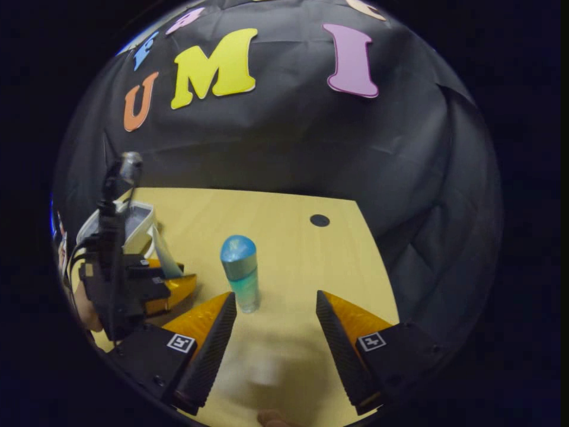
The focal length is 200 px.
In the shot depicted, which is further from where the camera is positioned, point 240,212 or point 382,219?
point 382,219

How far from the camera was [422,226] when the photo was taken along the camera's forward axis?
2.559 feet

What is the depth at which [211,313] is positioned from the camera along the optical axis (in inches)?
3.99

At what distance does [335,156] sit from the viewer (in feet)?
1.960

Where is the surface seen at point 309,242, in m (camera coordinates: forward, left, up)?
(0.450, -0.059, -0.076)

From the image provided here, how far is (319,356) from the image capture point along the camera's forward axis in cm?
21.3

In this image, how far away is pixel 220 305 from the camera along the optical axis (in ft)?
0.377

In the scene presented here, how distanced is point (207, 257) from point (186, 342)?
352 mm

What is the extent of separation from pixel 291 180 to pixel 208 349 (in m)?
0.636

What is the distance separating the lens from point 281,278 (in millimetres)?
353

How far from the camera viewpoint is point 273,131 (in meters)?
0.551

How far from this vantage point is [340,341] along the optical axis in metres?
0.077

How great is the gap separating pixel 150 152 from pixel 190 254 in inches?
23.96

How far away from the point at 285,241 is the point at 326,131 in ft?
1.294

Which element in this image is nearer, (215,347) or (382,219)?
(215,347)

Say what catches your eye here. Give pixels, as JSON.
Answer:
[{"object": "bottle", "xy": [240, 273]}]

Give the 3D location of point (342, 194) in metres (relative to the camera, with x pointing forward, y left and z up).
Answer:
(0.690, -0.214, 0.081)

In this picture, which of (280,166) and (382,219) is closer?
(280,166)
